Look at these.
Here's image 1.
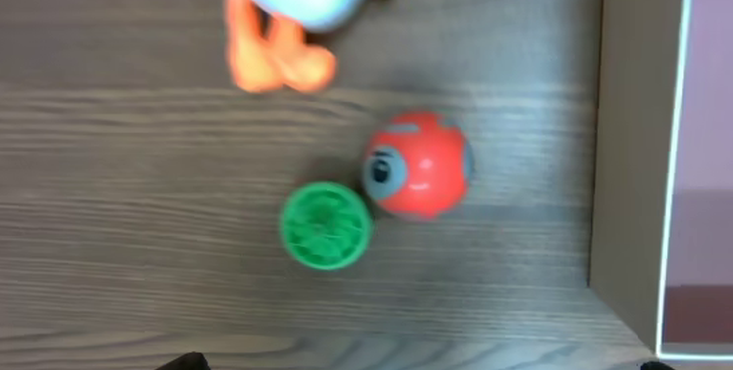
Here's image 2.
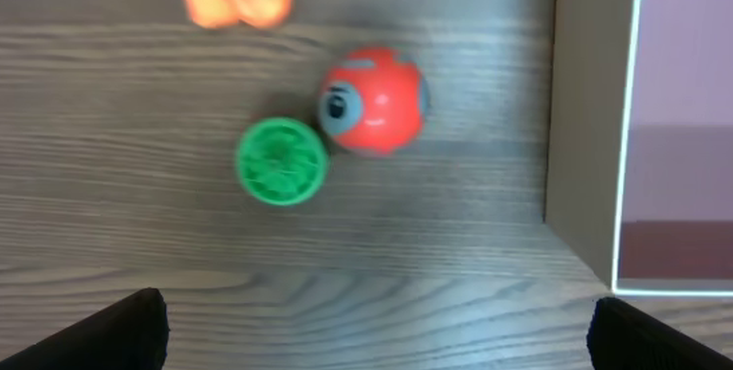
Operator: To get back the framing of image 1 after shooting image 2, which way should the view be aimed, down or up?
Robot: Up
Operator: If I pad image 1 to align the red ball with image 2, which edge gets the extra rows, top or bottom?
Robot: Bottom
